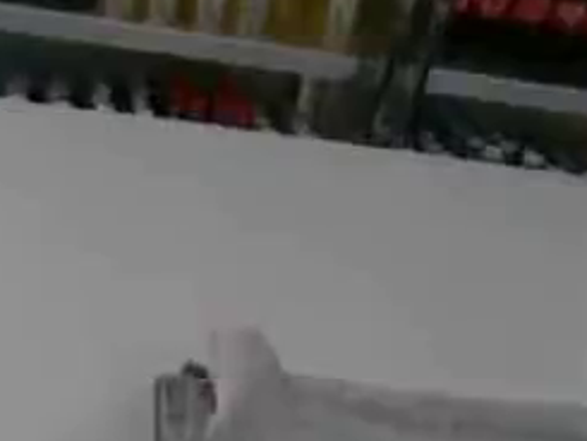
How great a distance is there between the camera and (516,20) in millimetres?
1444

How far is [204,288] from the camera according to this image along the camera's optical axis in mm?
350

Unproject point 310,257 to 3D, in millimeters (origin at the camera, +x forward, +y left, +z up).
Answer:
(409, -7, -19)

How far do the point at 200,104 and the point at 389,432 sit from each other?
114.8 cm

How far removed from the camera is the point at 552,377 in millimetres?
354

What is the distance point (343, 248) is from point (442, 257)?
2.26 inches

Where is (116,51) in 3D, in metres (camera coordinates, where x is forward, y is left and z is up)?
(1.507, 0.341, 0.321)

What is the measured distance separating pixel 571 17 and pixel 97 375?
1.36 metres

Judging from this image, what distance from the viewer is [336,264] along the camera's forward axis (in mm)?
410

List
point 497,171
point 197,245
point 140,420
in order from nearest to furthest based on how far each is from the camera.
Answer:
point 140,420 < point 197,245 < point 497,171

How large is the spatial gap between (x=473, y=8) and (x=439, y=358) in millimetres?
1164

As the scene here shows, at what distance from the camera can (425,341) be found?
0.36 meters

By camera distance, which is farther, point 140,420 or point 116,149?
point 116,149

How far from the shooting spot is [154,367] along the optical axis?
282mm

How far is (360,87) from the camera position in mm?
1387

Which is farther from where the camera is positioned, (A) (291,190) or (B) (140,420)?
(A) (291,190)

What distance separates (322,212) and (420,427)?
0.22 meters

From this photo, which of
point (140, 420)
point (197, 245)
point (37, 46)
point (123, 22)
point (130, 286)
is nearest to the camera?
point (140, 420)

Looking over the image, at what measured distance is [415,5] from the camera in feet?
4.20

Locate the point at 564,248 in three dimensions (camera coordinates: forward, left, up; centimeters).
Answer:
(51.6, -16.2, -1.8)

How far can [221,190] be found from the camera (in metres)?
0.47

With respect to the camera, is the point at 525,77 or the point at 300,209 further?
the point at 525,77

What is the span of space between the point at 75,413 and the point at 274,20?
116.3 cm
